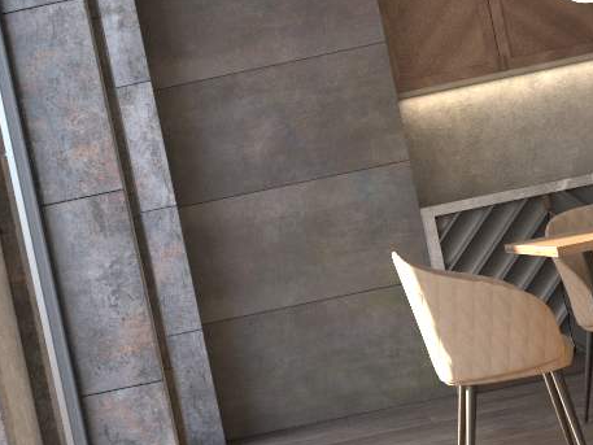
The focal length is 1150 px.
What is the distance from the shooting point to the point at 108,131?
3.51m

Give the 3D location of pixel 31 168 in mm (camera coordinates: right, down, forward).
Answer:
(-808, -166, 3471)

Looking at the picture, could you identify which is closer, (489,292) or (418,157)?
(489,292)

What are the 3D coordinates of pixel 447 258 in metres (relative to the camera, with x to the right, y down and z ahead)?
(0.74, 0.18, 5.70)

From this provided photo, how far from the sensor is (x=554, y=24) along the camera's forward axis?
234 inches

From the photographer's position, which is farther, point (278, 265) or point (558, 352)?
point (278, 265)

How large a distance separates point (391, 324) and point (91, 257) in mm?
2548

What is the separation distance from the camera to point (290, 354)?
18.9ft

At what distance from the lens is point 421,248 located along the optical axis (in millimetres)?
5770

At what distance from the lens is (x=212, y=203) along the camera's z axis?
575cm

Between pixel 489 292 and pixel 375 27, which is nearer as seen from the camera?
pixel 489 292

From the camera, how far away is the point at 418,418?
17.5ft

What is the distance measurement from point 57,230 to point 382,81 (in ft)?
8.72

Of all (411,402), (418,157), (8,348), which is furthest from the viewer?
(418,157)

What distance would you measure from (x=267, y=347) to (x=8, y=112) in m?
2.60

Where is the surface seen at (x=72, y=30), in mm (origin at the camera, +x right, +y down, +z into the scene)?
(-689, -588, 3508)

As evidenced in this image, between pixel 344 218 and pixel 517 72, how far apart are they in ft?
4.08

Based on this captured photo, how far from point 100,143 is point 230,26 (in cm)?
239

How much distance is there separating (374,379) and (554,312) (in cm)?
95

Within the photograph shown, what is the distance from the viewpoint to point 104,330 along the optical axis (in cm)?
350

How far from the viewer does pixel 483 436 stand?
4661 mm

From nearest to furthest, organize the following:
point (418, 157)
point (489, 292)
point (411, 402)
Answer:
1. point (489, 292)
2. point (411, 402)
3. point (418, 157)

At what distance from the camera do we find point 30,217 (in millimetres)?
3440
